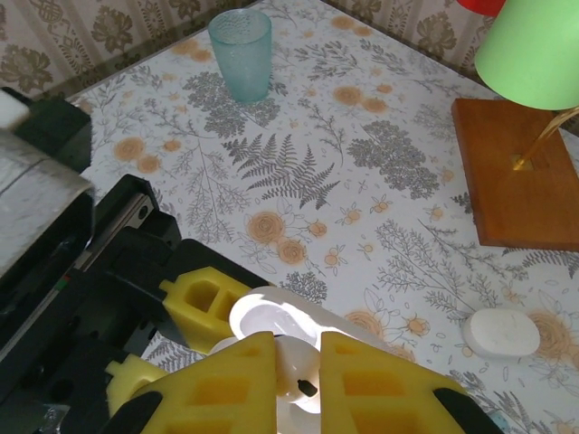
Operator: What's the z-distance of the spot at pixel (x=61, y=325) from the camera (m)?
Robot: 0.105
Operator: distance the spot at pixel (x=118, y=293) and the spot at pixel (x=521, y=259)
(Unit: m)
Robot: 0.389
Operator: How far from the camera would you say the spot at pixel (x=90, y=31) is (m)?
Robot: 0.544
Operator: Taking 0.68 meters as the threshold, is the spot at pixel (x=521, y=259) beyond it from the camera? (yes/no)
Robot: no
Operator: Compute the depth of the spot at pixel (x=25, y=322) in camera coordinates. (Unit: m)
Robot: 0.103
